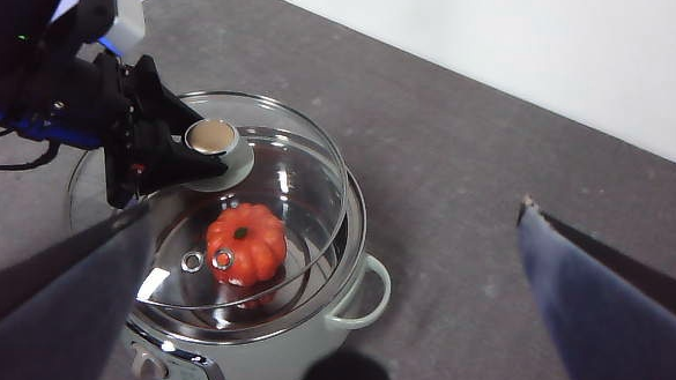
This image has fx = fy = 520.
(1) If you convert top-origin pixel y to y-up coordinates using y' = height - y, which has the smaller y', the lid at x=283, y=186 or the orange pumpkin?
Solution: the orange pumpkin
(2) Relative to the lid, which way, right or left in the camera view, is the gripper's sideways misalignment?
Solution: right
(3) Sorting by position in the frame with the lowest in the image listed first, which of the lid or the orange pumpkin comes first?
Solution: the orange pumpkin
